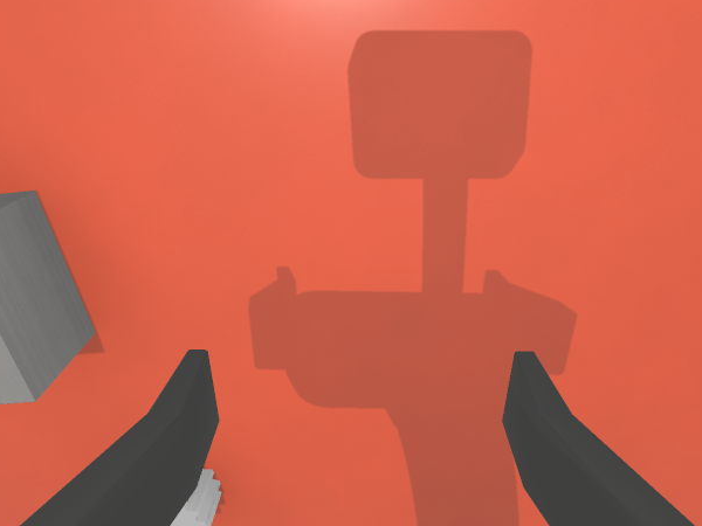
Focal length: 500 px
Camera-to-block @ [9, 302] range, in inches? Digits only. 6.6
distance camera point [414, 91]
Use inches. Digits only. 6.3
Camera-to-point [579, 19] range, in inches? Digits only. 5.7
Checking: how far is point [41, 436] from my camera right now, in inches? Digits only. 9.5
Point [233, 478] or point [553, 288]: which one is nearer the camera? point [553, 288]
Find the distance between point [385, 318] and the camera. Use inches. Digits only. 7.9
Could you estimate how far point [332, 219] is from the camera, in inches? Digits only. 7.1
